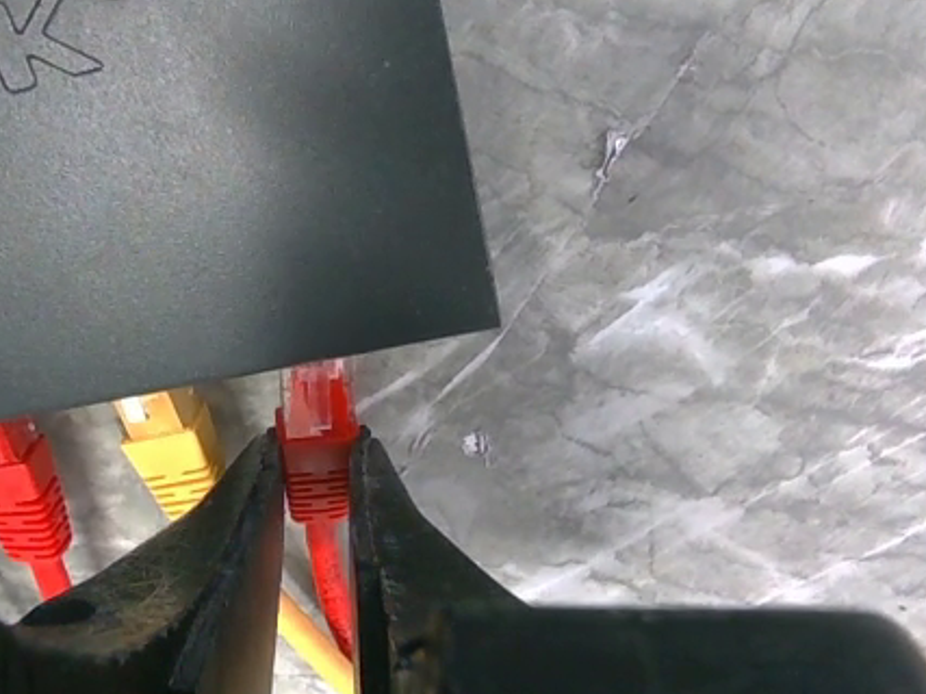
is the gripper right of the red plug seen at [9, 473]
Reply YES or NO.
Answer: YES
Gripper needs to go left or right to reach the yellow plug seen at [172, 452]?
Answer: left
